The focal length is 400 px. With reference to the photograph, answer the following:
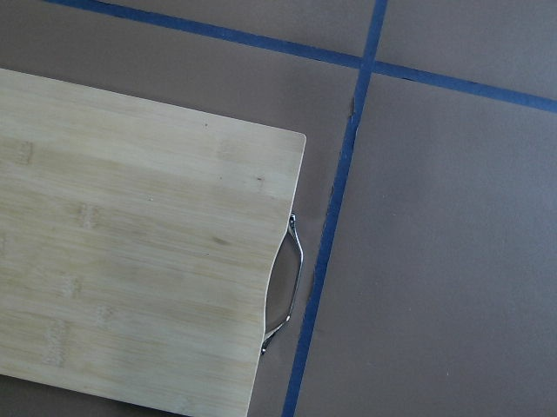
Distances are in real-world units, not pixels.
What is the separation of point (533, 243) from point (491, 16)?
7.71 inches

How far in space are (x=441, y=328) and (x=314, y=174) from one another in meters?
0.167

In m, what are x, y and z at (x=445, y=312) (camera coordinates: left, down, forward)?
(-0.138, 0.088, 0.336)

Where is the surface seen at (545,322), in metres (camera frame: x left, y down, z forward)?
(-0.222, 0.097, 0.336)

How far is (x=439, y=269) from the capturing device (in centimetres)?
33.6

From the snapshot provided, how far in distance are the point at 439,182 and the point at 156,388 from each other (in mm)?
287

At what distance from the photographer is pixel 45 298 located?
324mm

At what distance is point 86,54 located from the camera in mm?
339

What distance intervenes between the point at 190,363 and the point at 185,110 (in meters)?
0.205

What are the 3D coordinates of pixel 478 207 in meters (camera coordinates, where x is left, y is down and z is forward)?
(-0.167, 0.000, 0.338)

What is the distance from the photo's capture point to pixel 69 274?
0.324 m

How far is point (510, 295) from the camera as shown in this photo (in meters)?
0.336

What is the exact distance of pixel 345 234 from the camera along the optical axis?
1.104ft

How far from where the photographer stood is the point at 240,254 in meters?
0.324

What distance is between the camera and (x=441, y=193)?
0.338 metres

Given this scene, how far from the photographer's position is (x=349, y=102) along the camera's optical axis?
1.111 ft

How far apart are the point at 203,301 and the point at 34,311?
137 millimetres

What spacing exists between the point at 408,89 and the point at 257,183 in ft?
0.495
